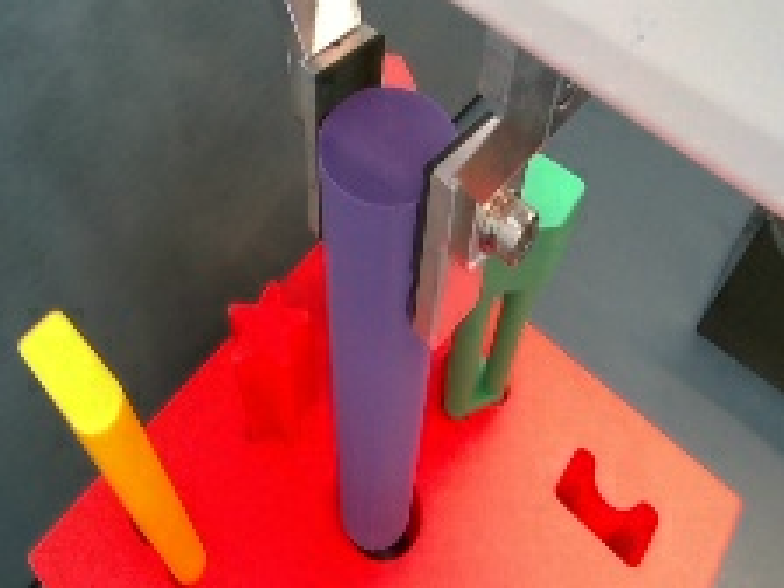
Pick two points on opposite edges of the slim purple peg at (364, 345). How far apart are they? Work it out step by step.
True span ≈ 14.1 cm
Edge pixels: (345, 527), (391, 89)
Span in pixels = √((391 - 345)² + (527 - 89)²) = 440 px
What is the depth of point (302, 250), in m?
0.360
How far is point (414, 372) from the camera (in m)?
0.164
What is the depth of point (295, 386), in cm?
24.6
